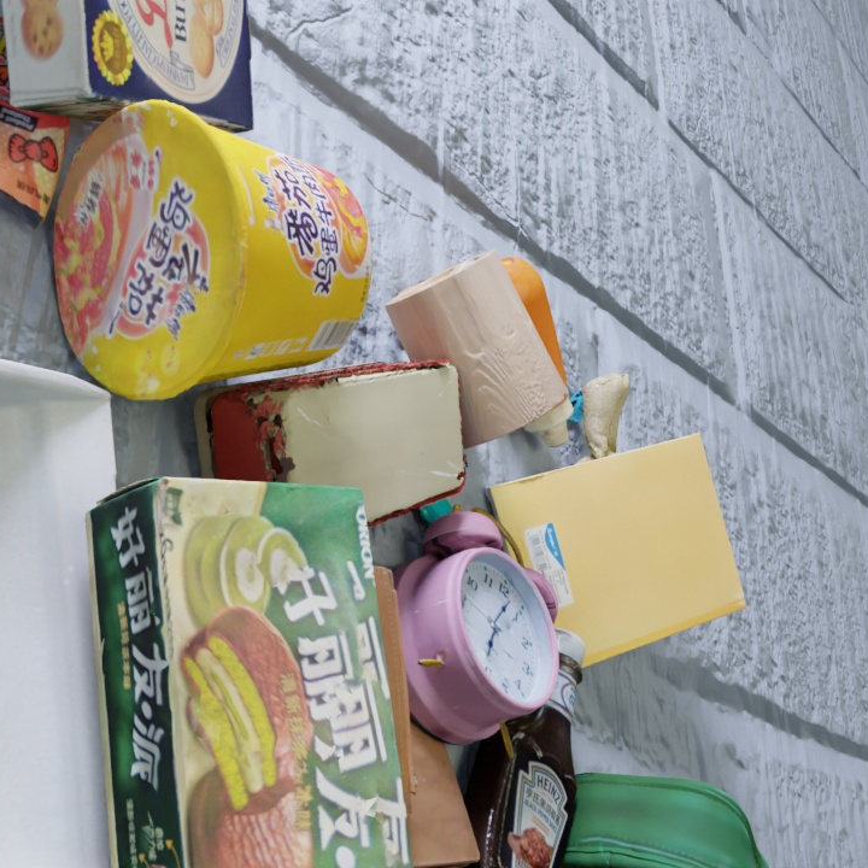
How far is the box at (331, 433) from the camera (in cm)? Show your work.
Edge pixels: (200, 459), (462, 436)
Physical size: about 14.8 cm
Apparent size = sqrt((462 - 200)^2 + (459 - 436)^2) = 263 px
Focal length: about 1110 px
Depth = focal length * physical size / apparent size = 1110 * 14.8 / 263 = 62.5 cm
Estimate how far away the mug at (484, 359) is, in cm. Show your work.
Edge pixels: (459, 263), (554, 445)
Physical size: about 13.5 cm
Apparent size = sqrt((554 - 459)^2 + (445 - 263)^2) = 205 px
Depth = focal length * physical size / apparent size = 1110 * 13.5 / 205 = 73.1 cm
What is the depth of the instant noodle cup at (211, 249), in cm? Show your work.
Edge pixels: (52, 253), (372, 253)
Physical size: about 15.9 cm
Apparent size = 372 - 52 = 320 px
Depth = focal length * physical size / apparent size = 1110 * 15.9 / 320 = 55.2 cm
